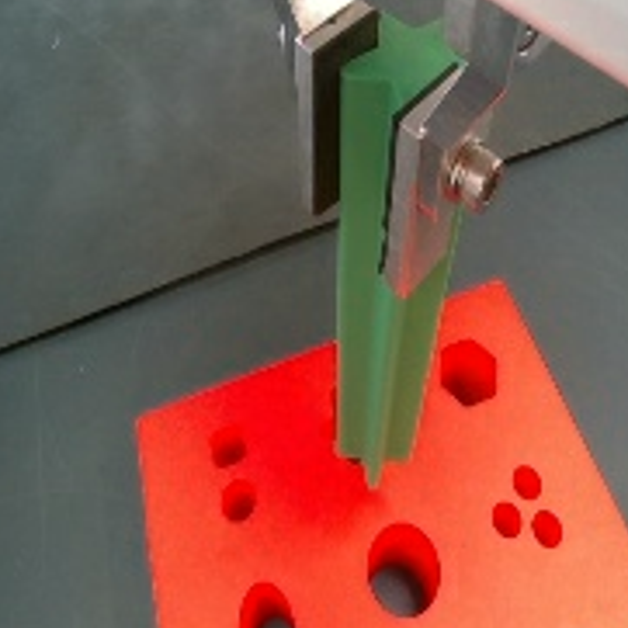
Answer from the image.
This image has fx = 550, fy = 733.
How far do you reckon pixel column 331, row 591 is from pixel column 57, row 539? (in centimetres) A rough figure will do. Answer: 18
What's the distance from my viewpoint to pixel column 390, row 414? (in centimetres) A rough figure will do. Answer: 20
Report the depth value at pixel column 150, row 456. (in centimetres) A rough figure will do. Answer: 30
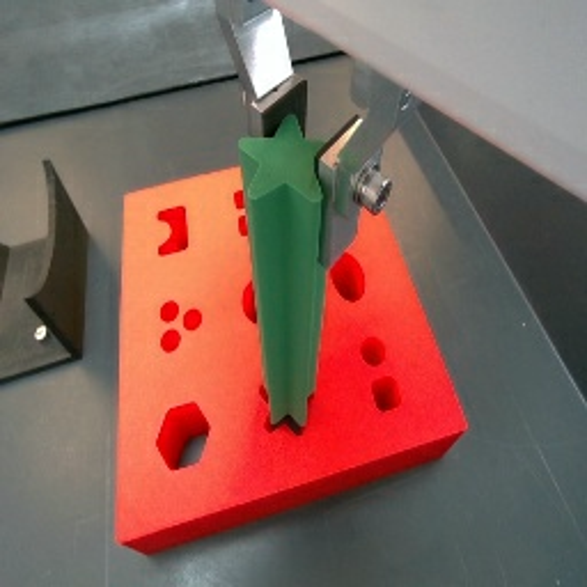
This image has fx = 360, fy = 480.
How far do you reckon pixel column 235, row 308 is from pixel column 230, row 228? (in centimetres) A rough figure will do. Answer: 6
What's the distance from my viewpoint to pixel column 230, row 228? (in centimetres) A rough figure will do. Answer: 32
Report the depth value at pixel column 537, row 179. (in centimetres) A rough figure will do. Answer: 32
